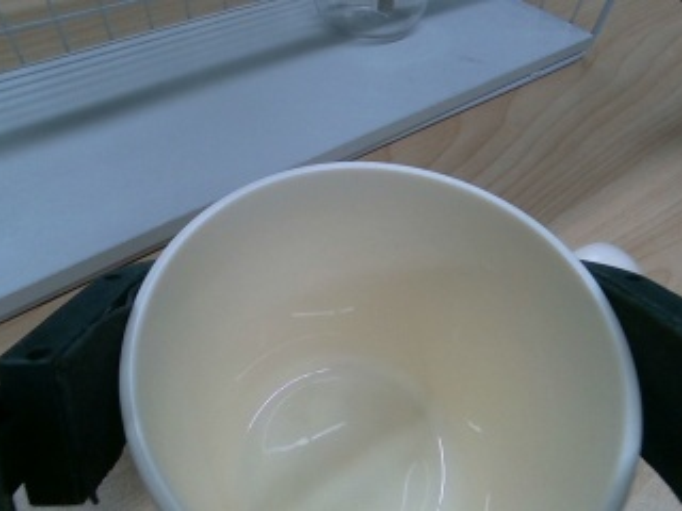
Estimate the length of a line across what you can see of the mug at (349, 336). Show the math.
Actual size ≈ 7.9 cm
Edge pixels: (126, 336), (623, 336)
Apparent size = 623 - 126 = 497 px
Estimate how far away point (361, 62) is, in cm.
26.8
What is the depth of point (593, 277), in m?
0.08
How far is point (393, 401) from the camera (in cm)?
12.2
